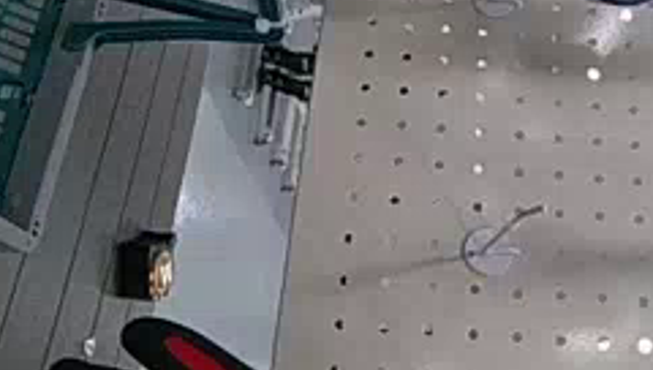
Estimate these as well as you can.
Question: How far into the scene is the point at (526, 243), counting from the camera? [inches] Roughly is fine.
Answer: Estimated at 15 in.

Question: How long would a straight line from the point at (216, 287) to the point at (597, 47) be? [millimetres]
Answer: About 1107 mm, straight-line.

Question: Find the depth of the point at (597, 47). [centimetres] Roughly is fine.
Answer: The camera is 44 cm from the point at (597, 47).

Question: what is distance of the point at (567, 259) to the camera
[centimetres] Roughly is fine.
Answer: 38 cm or so.

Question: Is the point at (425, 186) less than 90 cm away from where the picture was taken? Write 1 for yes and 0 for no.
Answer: 1

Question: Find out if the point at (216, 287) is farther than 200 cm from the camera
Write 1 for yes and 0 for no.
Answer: 0

